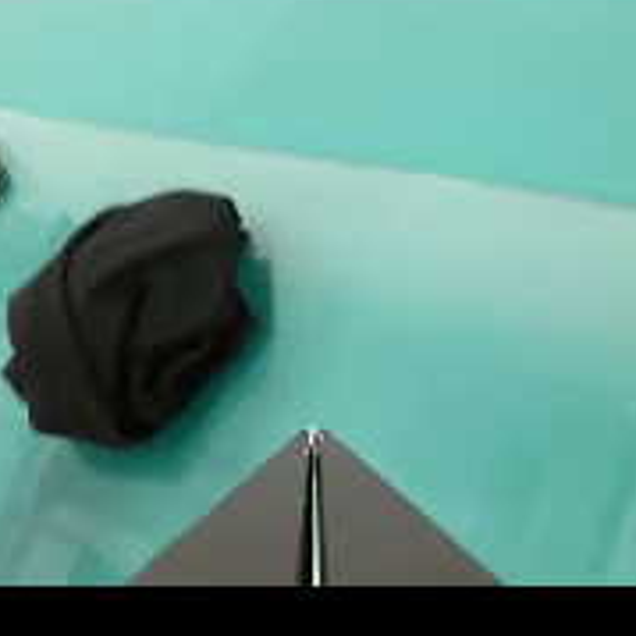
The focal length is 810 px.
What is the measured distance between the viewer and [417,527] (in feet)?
0.402

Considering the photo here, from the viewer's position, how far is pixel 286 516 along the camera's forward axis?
0.123 m

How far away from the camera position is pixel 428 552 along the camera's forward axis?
11.4 cm

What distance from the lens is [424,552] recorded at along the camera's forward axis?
0.373 ft

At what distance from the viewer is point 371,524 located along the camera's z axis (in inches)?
4.83

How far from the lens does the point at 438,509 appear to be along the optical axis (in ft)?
1.707

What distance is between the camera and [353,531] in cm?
12.5
